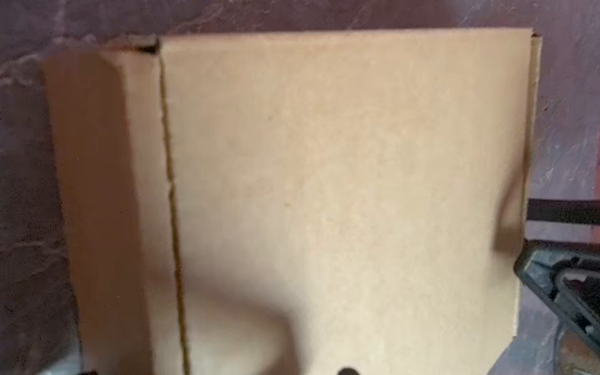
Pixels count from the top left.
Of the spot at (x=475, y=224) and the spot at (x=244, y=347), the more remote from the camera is the spot at (x=475, y=224).
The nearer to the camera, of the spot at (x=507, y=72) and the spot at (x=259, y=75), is the spot at (x=259, y=75).
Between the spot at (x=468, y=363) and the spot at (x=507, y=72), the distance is eleven centimetres.
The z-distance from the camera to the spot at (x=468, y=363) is nineteen centimetres.
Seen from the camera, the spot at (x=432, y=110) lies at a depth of fourteen centimetres.
